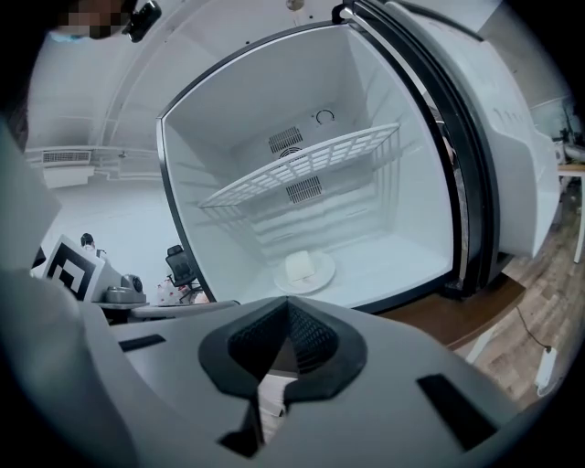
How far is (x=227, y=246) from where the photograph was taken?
275 millimetres

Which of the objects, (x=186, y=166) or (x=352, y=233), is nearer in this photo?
(x=186, y=166)

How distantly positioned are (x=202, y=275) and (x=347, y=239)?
13.56 inches

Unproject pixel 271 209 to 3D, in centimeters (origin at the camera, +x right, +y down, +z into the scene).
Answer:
(-5.8, -6.3, 38.3)

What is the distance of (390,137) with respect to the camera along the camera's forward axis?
0.173 m

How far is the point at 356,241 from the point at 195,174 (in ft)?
1.342

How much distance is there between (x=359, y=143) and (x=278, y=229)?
0.937ft

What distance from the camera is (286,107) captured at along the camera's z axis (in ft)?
0.891

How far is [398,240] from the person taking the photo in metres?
0.250

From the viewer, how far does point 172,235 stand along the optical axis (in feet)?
8.961

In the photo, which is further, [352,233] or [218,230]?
[352,233]

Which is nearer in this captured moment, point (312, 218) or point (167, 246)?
point (312, 218)

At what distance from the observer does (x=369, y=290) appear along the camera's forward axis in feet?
0.579

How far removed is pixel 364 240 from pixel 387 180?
0.158 m

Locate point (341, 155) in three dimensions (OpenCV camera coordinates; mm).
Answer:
(96, -146, 237)

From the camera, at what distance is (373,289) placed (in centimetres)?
17.5

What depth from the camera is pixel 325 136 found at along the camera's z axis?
0.312 meters
